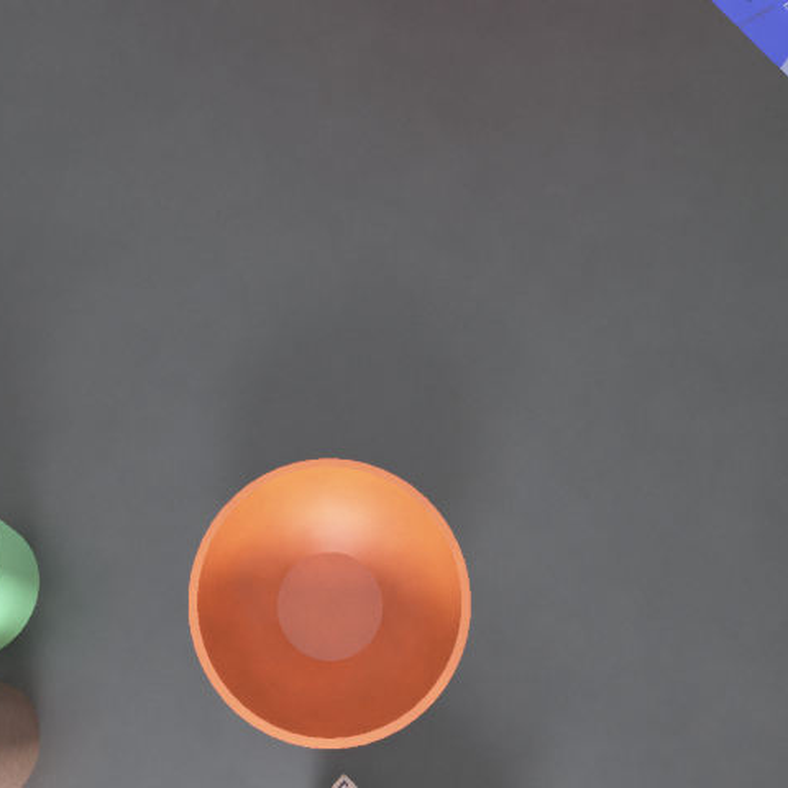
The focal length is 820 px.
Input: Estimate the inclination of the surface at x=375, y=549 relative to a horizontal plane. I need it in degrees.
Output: 43 degrees
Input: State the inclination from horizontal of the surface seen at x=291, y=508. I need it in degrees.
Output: 56 degrees
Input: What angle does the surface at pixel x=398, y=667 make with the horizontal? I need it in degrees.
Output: 50 degrees
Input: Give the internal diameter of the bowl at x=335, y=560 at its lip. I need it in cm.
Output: 12 cm
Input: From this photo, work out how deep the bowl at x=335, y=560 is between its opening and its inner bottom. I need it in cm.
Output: 5 cm
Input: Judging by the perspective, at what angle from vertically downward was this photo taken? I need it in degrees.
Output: 19 degrees
